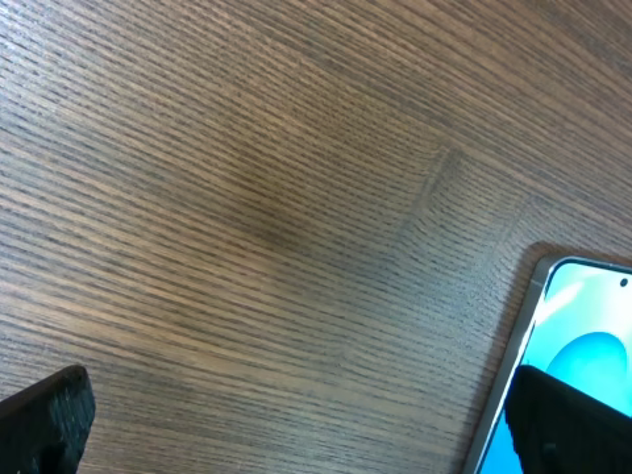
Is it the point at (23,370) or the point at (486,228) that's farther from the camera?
point at (486,228)
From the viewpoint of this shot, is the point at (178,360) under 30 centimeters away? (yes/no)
yes
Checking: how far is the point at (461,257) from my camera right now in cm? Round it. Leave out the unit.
15
